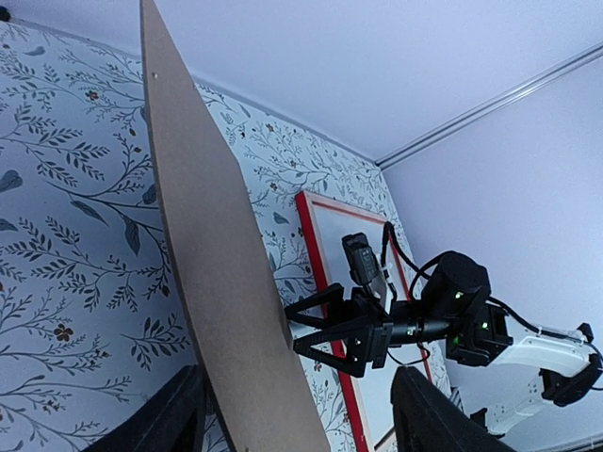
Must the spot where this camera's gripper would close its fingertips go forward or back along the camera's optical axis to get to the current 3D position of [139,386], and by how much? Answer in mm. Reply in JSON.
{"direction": "forward", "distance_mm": 126}

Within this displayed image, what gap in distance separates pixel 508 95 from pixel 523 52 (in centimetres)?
18.7

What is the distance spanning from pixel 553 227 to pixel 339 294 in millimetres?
685

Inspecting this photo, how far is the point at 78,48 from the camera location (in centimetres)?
28.4

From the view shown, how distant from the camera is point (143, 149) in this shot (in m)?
0.319

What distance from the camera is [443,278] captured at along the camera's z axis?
32.1cm

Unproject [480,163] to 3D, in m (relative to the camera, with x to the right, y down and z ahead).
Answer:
(0.518, -0.166, 0.809)

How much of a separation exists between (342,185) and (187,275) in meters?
0.598

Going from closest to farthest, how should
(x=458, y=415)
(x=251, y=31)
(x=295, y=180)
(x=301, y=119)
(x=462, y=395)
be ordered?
(x=458, y=415)
(x=251, y=31)
(x=295, y=180)
(x=301, y=119)
(x=462, y=395)

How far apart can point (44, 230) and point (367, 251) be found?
0.311 meters

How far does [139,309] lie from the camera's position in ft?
0.823

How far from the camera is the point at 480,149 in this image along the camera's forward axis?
2.652 feet

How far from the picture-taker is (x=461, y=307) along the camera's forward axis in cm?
32.3

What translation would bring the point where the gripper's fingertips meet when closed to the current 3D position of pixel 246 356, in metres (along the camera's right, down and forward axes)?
(-0.025, 0.012, 0.048)

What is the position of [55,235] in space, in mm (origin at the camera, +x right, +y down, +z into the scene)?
(-201, 12, 213)

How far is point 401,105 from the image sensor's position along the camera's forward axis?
2.312 ft

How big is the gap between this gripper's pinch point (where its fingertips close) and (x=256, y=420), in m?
0.043

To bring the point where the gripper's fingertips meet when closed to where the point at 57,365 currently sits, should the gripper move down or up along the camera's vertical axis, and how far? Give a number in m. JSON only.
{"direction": "down", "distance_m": 0.056}

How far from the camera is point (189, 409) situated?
7.7 cm

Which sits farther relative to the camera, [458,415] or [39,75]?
[39,75]

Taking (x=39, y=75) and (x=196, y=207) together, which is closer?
(x=196, y=207)

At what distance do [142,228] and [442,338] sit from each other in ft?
1.214

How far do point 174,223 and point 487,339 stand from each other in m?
0.382

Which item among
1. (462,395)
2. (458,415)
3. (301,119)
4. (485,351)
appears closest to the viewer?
(458,415)

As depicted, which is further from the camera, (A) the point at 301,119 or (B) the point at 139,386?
(A) the point at 301,119

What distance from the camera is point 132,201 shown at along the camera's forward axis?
0.943 ft

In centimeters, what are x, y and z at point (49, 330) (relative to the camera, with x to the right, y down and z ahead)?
(-18.8, 8.3, 18.2)
